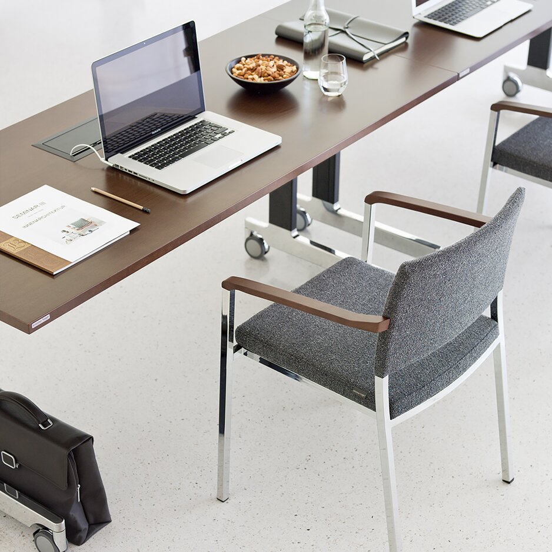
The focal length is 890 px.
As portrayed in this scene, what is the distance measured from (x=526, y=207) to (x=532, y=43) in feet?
3.14

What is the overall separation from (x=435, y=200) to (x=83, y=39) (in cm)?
246

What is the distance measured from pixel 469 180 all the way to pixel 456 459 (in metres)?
1.52

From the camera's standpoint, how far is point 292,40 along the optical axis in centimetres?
280

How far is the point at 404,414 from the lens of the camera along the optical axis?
1.87 m

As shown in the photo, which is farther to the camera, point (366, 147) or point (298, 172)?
point (366, 147)

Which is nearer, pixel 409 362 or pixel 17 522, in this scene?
pixel 409 362

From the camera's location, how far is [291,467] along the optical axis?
233 centimetres

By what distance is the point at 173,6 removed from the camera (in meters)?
5.31

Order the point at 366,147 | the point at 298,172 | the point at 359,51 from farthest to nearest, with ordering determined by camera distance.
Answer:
the point at 366,147 > the point at 359,51 > the point at 298,172

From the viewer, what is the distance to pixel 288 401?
100 inches

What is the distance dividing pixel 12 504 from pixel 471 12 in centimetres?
209

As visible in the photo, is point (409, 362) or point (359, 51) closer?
point (409, 362)

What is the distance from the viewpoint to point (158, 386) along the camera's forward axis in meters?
2.59

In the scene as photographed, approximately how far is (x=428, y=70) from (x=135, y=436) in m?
1.35

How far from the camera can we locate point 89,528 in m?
2.11

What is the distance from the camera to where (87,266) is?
1808 mm

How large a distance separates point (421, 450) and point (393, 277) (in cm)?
50

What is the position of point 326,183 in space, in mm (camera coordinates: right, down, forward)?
(179, -324, 3117)

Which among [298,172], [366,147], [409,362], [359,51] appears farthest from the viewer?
[366,147]

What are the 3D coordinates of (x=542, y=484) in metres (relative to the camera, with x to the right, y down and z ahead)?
(0.68, 0.53, 2.27)

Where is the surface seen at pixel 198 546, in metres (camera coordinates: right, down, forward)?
(-0.19, 0.64, 2.11)

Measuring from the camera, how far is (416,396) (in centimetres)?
187
